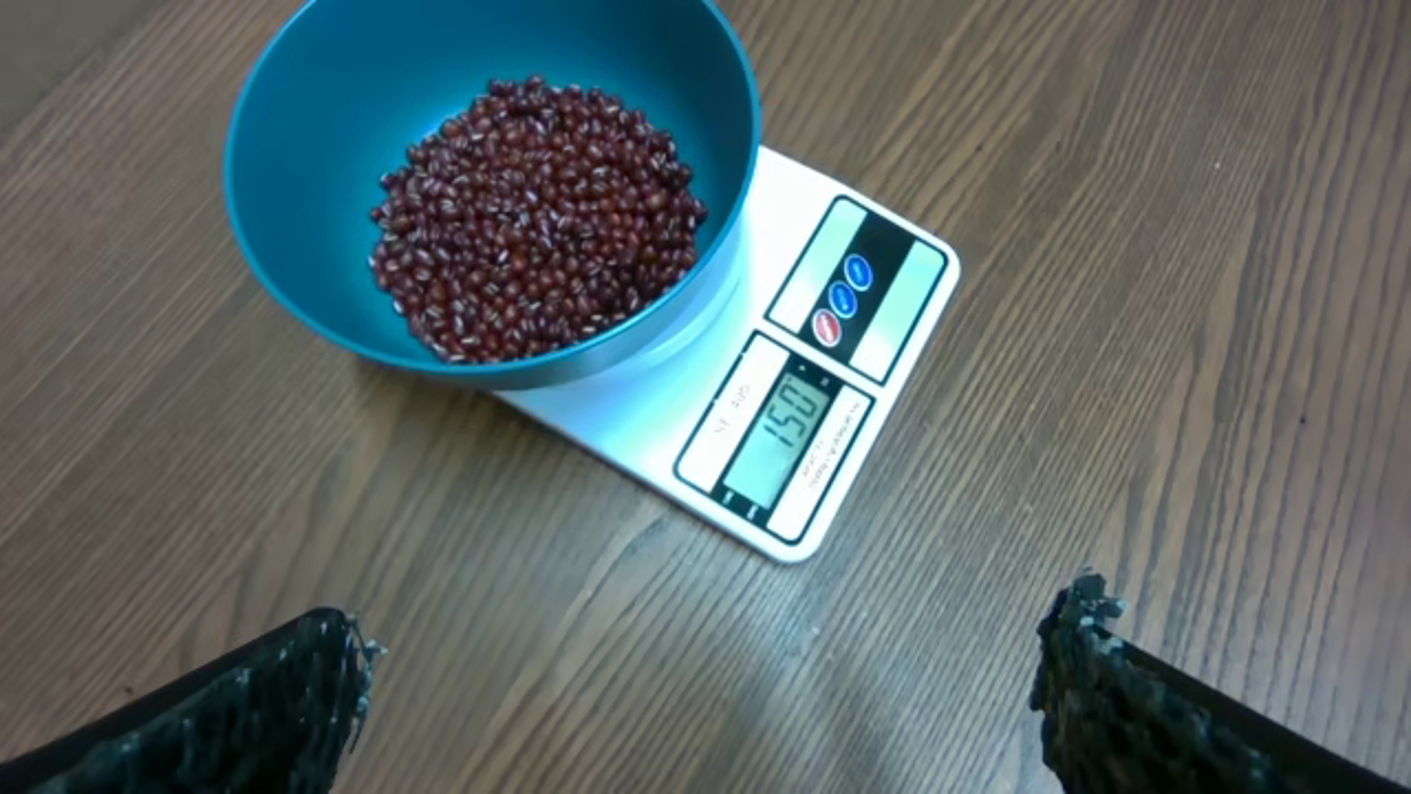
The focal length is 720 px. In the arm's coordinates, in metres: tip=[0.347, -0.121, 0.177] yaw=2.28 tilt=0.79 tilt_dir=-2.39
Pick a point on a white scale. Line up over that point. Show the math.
White scale: pixel (737, 415)
Spot straight below the gripper: (723, 651)
Gap right in the picture: about 0.005 m
Gap up in the picture: about 0.086 m
Picture right, in the arm's axes = (cos(yaw), sin(yaw)) = (cos(2.28), sin(2.28)) = (-0.651, 0.759)
Picture up, in the arm's axes = (-sin(yaw), cos(yaw)) = (-0.759, -0.651)
Move = gap right * picture right + gap up * picture up = 0.005 * (-0.651, 0.759) + 0.086 * (-0.759, -0.651) = (-0.069, -0.052) m
New position = tip + move = (0.347, -0.121) + (-0.069, -0.052) = (0.278, -0.173) m
Length of the move = sqrt((-0.069)^2 + (-0.052)^2) = 0.086 m
Already lined up (within 0.02 m)? 0.086 >= 0.02, so no
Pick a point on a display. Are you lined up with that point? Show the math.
Display: pixel (790, 415)
Spot straight below the gripper: (723, 651)
Gap right in the picture: about 0.026 m
Gap up in the picture: about 0.087 m
Picture right, in the arm's axes = (cos(yaw), sin(yaw)) = (cos(2.28), sin(2.28)) = (-0.651, 0.759)
Picture up, in the arm's axes = (-sin(yaw), cos(yaw)) = (-0.759, -0.651)
Move = gap right * picture right + gap up * picture up = 0.026 * (-0.651, 0.759) + 0.087 * (-0.759, -0.651) = (-0.083, -0.037) m
New position = tip + move = (0.347, -0.121) + (-0.083, -0.037) = (0.264, -0.158) m
Length of the move = sqrt((-0.083)^2 + (-0.037)^2) = 0.091 m
Lined up (within 0.02 m)? 0.091 >= 0.02, so no
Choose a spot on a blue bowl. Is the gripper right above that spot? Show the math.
Blue bowl: pixel (375, 67)
Spot straight below the gripper: (723, 651)
Gap right in the picture: about -0.128 m
Gap up in the picture: about 0.202 m
Picture right, in the arm's axes = (cos(yaw), sin(yaw)) = (cos(2.28), sin(2.28)) = (-0.651, 0.759)
Picture up, in the arm's axes = (-sin(yaw), cos(yaw)) = (-0.759, -0.651)
Move = gap right * picture right + gap up * picture up = -0.128 * (-0.651, 0.759) + 0.202 * (-0.759, -0.651) = (-0.070, -0.229) m
New position = tip + move = (0.347, -0.121) + (-0.070, -0.229) = (0.277, -0.350) m
Length of the move = sqrt((-0.070)^2 + (-0.229)^2) = 0.239 m
Lined up (within 0.02 m)? 0.239 >= 0.02, so no
